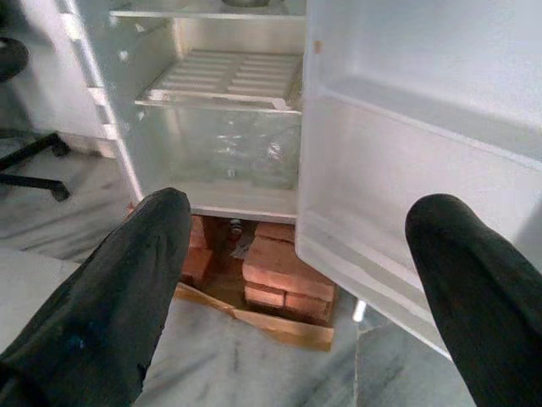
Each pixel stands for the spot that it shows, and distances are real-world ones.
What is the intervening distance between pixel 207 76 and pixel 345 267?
1.699 ft

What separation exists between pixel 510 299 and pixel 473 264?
0.034ft

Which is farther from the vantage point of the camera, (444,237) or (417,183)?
(417,183)

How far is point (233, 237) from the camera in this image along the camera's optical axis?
3.428 ft

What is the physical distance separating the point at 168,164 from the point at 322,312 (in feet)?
1.734

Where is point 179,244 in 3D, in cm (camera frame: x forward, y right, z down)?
(8.9, -2.4, 1.1)

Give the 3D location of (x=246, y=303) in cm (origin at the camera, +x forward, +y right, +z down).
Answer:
(88.2, -6.3, 26.5)

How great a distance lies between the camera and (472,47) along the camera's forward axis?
0.356 m

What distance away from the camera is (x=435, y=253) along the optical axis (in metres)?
0.085

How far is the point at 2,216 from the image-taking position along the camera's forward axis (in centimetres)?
114.3

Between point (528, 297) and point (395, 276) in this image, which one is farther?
point (395, 276)

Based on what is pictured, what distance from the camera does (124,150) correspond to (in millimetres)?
736

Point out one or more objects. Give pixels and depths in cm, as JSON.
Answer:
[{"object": "wooden board", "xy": [271, 327], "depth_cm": 82.3}]

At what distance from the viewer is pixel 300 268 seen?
2.481 feet

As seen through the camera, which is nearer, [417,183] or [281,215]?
[417,183]

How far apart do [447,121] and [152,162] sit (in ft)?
2.195

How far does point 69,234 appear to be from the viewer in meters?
1.081

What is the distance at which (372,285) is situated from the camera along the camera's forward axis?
55.2 centimetres
